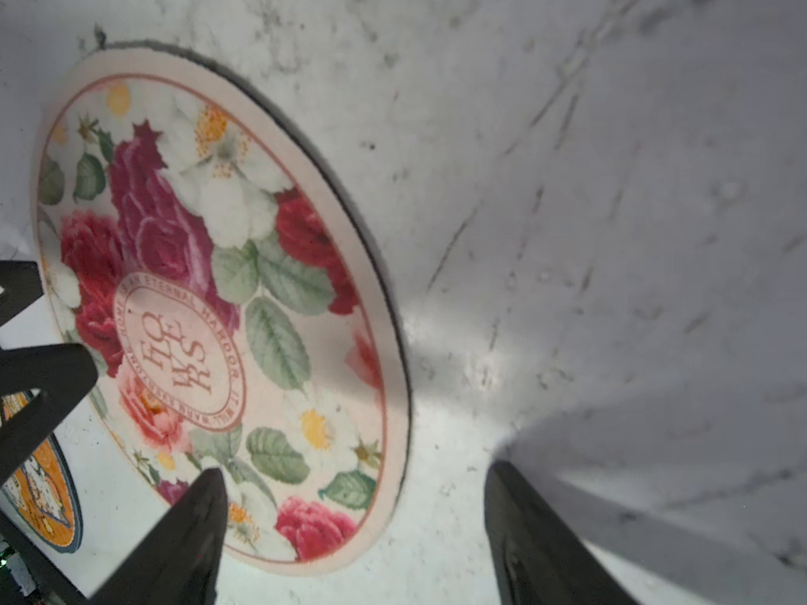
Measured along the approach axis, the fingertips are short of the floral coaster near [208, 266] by 5 centimeters.
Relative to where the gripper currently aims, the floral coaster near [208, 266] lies 5 centimeters left and 3 centimeters up.
